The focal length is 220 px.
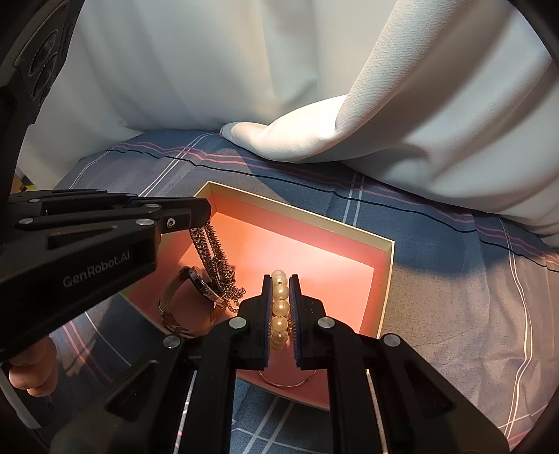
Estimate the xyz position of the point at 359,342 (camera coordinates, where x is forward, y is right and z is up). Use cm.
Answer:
(6.3, 2.8, -4.0)

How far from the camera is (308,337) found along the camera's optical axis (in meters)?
0.07

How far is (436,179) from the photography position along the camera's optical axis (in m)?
0.18

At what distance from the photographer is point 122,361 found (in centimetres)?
13.3

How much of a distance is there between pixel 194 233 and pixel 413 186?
24.1 cm

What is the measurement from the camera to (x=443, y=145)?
138 mm

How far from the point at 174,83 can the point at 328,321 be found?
39.9 centimetres

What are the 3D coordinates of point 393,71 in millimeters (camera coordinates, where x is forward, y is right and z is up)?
(85, 64, 87)

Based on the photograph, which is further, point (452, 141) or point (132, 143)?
point (132, 143)

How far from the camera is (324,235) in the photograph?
20.7 cm

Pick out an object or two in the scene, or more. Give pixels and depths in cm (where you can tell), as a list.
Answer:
- box (388,258): 17.0 cm
- metal chain (213,251)
- thin wire ring (287,382)
- gold bangle (175,314)
- pearl bracelet (280,307)
- watch (206,286): 16.4 cm

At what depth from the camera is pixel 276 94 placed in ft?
0.94

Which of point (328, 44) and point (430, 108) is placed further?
point (328, 44)

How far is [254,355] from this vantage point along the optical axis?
0.203 feet

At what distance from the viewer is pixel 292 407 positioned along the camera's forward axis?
12.8cm

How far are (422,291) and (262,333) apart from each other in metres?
0.20

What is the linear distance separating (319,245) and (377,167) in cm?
13.2

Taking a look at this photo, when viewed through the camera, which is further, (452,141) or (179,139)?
(179,139)
